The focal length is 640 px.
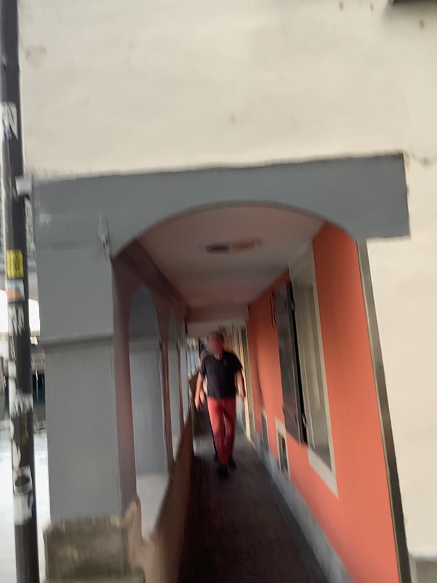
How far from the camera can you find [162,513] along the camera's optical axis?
3.71 m

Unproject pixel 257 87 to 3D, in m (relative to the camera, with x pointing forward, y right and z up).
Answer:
(2.80, 0.18, 0.91)

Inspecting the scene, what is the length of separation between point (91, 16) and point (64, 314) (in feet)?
4.45

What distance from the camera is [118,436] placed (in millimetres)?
2736

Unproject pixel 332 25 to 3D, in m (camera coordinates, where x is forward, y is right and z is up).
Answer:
(2.81, 0.51, 1.19)

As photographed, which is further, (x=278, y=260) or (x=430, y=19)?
(x=278, y=260)

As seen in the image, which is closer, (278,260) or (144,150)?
(144,150)

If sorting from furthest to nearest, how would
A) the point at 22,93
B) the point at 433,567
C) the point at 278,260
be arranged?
the point at 278,260 → the point at 22,93 → the point at 433,567

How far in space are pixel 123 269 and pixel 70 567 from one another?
1344 millimetres

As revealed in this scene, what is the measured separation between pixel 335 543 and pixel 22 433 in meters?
1.94

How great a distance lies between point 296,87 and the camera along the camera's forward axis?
280 centimetres

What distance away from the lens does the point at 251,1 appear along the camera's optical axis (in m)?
2.82

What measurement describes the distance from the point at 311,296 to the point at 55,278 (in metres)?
2.41

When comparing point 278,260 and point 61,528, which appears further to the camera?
point 278,260

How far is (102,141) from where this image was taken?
2.79 m

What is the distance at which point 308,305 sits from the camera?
4.78 metres

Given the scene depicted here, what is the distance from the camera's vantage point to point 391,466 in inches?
105

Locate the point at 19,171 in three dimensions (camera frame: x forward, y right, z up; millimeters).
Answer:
(2788, -887, 536)

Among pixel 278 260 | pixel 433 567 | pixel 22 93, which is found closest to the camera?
pixel 433 567

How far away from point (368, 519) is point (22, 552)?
1.59 meters

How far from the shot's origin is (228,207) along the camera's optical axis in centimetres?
282

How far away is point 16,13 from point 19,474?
2066mm

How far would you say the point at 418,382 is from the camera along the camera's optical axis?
8.81 ft
